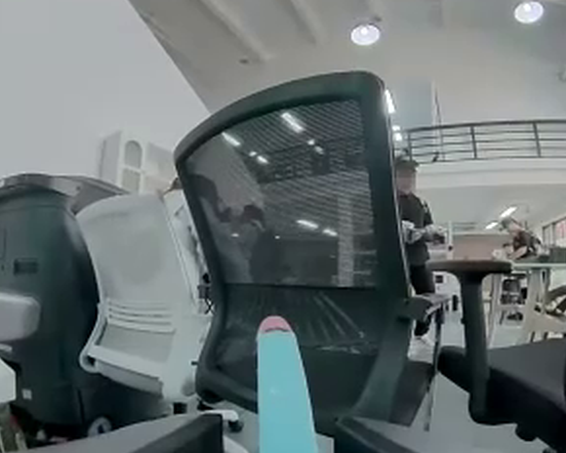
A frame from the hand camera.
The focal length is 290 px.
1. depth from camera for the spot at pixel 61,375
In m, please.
Approx. 0.798 m
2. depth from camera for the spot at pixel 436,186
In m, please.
Approx. 4.676 m
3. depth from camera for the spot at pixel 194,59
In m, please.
Approx. 6.350 m
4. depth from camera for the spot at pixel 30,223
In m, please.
Approx. 0.859 m
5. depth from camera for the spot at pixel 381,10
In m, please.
Approx. 4.938 m
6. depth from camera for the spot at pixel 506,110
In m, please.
Approx. 4.340 m
